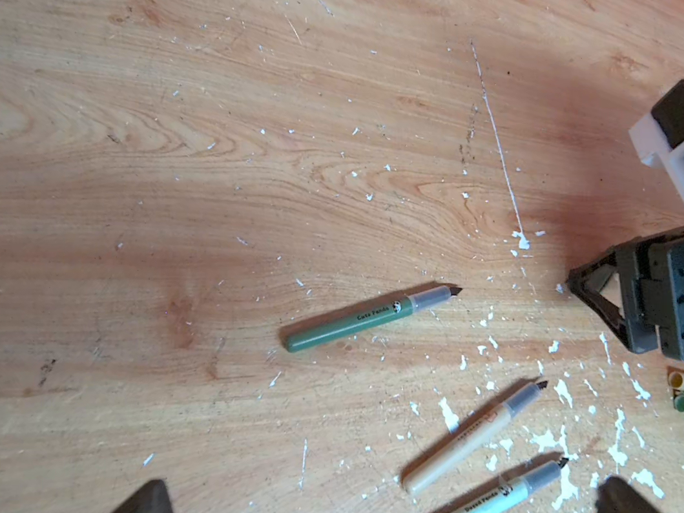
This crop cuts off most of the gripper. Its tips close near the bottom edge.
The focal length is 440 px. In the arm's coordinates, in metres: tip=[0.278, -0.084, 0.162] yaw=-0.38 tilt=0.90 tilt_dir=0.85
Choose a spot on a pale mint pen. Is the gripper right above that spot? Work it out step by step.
Pale mint pen: pixel (515, 489)
Spot straight below the gripper: (262, 462)
Gap right in the image ≈ 0.151 m
Gap up in the image ≈ -0.018 m
Image right, in the arm's axes = (cos(yaw), sin(yaw)) = (cos(-0.38), sin(-0.38)) = (0.929, -0.371)
Image up, in the arm's axes = (-sin(yaw), cos(yaw)) = (0.371, 0.929)
Move = gap right × image right + gap up × image up = 0.151 × (0.929, -0.371) + (-0.018) × (0.371, 0.929) = (0.134, -0.073) m
New position = tip + move = (0.278, -0.084) + (0.134, -0.073) = (0.412, -0.157) m
Length of the move = √(0.134² + (-0.073)²) = 0.153 m
Lined up (within 0.02 m)? 0.153 ≥ 0.02, so no
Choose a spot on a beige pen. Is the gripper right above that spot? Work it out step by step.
Beige pen: pixel (502, 414)
Spot straight below the gripper: (262, 462)
Gap right in the image ≈ 0.145 m
Gap up in the image ≈ 0.022 m
Image right, in the arm's axes = (cos(yaw), sin(yaw)) = (cos(-0.38), sin(-0.38)) = (0.929, -0.371)
Image up, in the arm's axes = (-sin(yaw), cos(yaw)) = (0.371, 0.929)
Move = gap right × image right + gap up × image up = 0.145 × (0.929, -0.371) + 0.022 × (0.371, 0.929) = (0.143, -0.033) m
New position = tip + move = (0.278, -0.084) + (0.143, -0.033) = (0.421, -0.117) m
Length of the move = √(0.143² + (-0.033)²) = 0.147 m
Lined up (within 0.02 m)? 0.147 ≥ 0.02, so no
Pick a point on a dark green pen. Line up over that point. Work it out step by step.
Dark green pen: pixel (429, 298)
Spot straight below the gripper: (262, 462)
Gap right in the image ≈ 0.096 m
Gap up in the image ≈ 0.088 m
Image right, in the arm's axes = (cos(yaw), sin(yaw)) = (cos(-0.38), sin(-0.38)) = (0.929, -0.371)
Image up, in the arm's axes = (-sin(yaw), cos(yaw)) = (0.371, 0.929)
Move = gap right × image right + gap up × image up = 0.096 × (0.929, -0.371) + 0.088 × (0.371, 0.929) = (0.122, 0.046) m
New position = tip + move = (0.278, -0.084) + (0.122, 0.046) = (0.400, -0.038) m
Length of the move = √(0.122² + 0.046²) = 0.130 m
Lined up already (within 0.02 m)? 0.130 ≥ 0.02, so no
